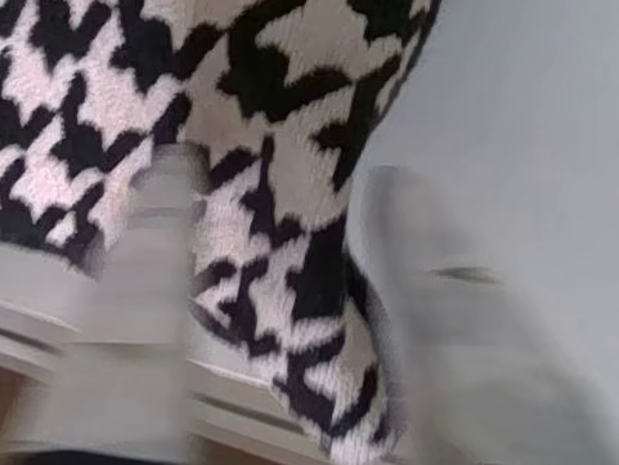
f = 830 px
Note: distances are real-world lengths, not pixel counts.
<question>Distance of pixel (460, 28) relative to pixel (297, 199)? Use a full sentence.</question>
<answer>The distance separating pixel (297, 199) and pixel (460, 28) is roughly 8.8 cm.</answer>
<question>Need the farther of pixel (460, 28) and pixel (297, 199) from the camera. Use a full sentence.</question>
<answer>Of the two, pixel (460, 28) and pixel (297, 199), the farther is pixel (460, 28).</answer>
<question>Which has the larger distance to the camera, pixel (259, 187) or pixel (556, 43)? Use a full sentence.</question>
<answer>From the camera's viewpoint, the farther of pixel (259, 187) and pixel (556, 43) is pixel (556, 43).</answer>
